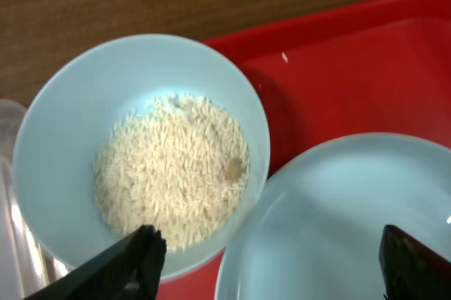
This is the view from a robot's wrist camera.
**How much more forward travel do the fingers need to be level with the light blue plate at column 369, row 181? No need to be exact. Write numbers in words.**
Eighty-seven millimetres

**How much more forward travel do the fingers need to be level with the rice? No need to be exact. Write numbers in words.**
Seventy-nine millimetres

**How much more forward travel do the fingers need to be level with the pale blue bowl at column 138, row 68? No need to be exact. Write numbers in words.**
Ninety-six millimetres

